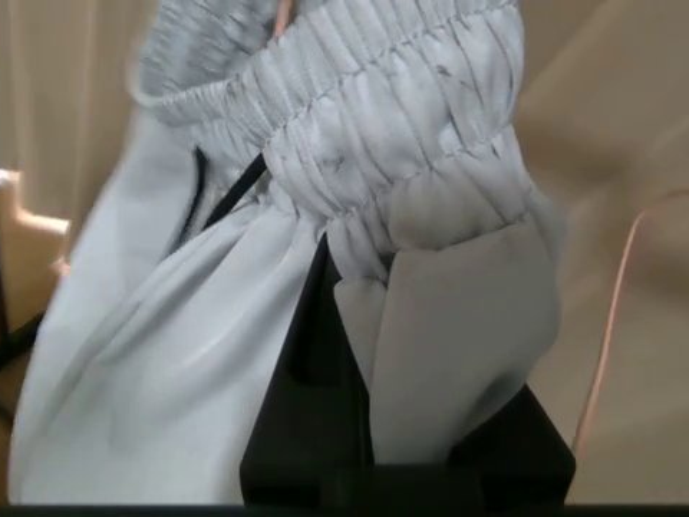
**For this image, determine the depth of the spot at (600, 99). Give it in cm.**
Around 36.4 cm.

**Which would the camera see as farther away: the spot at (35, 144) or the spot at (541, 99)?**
The spot at (35, 144), by depth.

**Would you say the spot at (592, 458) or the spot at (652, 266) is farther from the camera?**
My answer is the spot at (592, 458).

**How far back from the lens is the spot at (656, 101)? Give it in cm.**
Roughly 35.2 cm.

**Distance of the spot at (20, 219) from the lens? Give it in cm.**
It's roughly 93.7 cm from the lens.

